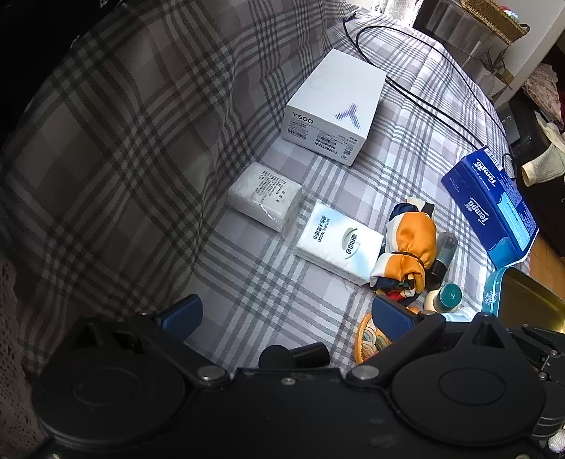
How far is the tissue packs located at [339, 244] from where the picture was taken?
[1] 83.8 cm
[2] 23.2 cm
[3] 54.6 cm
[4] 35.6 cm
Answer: [2]
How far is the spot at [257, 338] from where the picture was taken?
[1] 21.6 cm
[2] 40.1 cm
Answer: [1]
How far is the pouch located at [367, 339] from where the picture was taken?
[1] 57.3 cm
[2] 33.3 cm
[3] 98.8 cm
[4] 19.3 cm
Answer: [4]
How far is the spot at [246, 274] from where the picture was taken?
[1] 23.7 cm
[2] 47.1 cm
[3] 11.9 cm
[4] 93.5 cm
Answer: [1]
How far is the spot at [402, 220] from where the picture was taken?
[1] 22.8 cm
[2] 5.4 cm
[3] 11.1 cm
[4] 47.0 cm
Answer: [1]
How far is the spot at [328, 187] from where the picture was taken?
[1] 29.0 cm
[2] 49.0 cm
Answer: [1]
